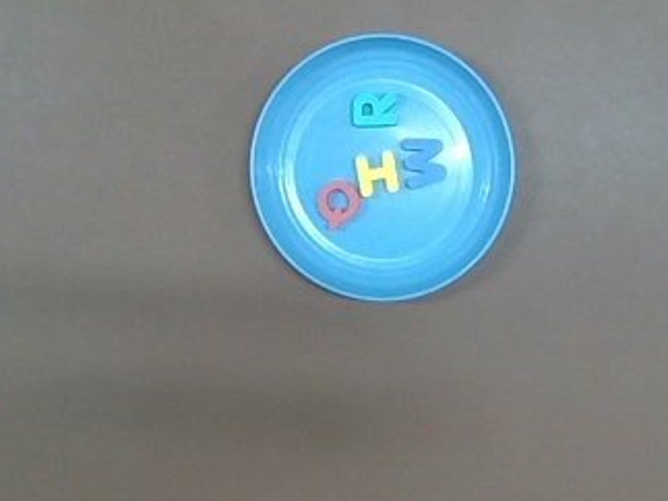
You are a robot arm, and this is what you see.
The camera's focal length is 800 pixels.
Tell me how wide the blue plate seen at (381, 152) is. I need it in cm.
19.8 cm.
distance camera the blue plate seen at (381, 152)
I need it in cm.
61.4 cm.
